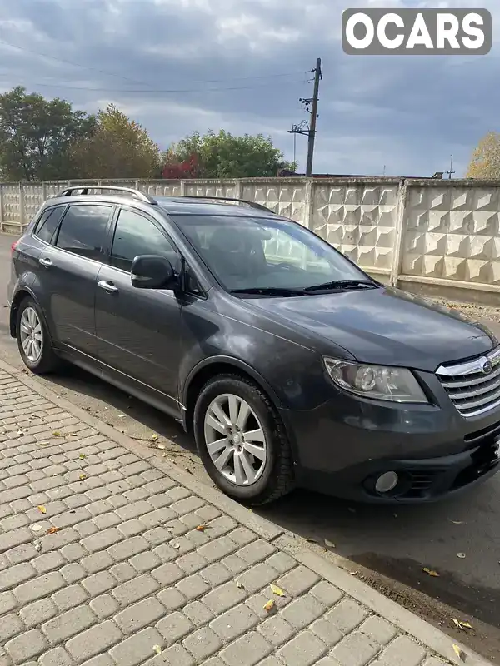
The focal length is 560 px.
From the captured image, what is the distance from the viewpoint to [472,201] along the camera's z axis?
966cm

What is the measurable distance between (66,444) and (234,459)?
136 centimetres

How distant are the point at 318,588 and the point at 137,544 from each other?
0.92 metres

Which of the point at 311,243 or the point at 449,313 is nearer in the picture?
the point at 449,313

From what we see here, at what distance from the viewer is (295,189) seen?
1236cm

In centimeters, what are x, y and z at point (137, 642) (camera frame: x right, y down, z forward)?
(-44, 122, 221)

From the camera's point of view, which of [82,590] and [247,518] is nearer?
[82,590]

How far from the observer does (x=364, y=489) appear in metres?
2.86

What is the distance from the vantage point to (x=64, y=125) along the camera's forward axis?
50938mm

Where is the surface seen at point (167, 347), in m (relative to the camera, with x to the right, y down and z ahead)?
(-0.54, 0.10, 3.68)

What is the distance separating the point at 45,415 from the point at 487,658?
3396 millimetres

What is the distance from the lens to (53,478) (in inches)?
135

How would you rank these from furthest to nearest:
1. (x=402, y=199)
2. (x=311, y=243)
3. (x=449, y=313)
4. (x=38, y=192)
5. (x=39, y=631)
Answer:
(x=38, y=192), (x=402, y=199), (x=311, y=243), (x=449, y=313), (x=39, y=631)

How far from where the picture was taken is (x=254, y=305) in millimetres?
3293

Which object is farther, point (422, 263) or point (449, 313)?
point (422, 263)

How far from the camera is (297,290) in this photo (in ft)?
12.1

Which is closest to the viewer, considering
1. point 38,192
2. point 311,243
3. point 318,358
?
point 318,358

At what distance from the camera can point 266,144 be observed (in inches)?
2581

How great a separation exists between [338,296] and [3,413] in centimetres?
275

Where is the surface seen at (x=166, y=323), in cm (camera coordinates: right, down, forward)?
(-55, -6, 369)

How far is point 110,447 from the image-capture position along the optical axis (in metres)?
3.91

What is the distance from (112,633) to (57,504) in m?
1.08

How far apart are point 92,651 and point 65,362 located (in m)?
3.53
